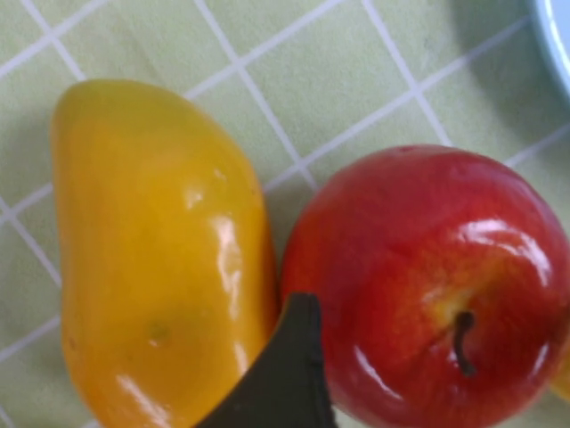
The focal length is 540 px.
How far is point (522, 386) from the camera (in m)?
0.134
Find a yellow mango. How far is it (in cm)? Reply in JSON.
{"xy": [150, 250], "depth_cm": 14.0}
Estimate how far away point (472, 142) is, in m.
0.189
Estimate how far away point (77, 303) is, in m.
0.144
